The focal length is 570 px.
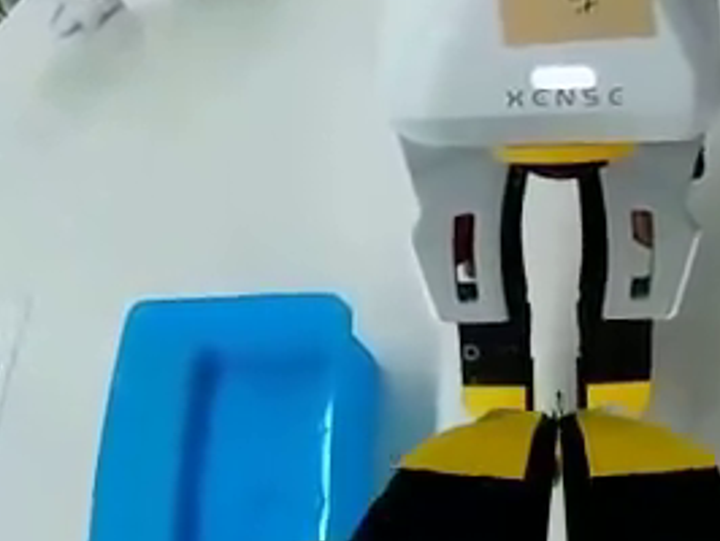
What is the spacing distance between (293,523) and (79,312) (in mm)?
218

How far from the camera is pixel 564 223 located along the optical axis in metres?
0.27

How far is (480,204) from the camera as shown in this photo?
157mm

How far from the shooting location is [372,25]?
1.356 feet

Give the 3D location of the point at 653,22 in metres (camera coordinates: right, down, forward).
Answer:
(0.044, -0.038, 0.073)

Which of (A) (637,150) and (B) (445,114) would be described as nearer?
(B) (445,114)

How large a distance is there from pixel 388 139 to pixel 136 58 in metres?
0.34

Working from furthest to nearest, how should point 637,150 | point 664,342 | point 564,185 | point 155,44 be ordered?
point 155,44 → point 564,185 → point 664,342 → point 637,150

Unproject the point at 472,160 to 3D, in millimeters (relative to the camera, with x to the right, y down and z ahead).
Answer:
(31, -30, 152)

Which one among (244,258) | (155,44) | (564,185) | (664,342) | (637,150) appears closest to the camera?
(637,150)

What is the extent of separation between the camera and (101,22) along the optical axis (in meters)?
0.64

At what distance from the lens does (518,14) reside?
0.264ft

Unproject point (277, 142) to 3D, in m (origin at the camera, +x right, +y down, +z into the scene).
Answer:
(-0.058, -0.083, 0.377)

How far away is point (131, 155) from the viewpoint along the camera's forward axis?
43.7cm

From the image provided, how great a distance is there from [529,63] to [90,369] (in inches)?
13.42

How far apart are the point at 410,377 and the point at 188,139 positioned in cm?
26.3

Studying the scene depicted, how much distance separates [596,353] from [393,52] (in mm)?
112

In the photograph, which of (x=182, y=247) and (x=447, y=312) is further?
(x=182, y=247)

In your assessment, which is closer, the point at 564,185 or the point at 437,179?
the point at 437,179

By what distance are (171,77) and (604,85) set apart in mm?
477

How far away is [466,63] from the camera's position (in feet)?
0.28

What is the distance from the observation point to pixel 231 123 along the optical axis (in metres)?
0.41

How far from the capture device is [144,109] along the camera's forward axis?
1.534ft
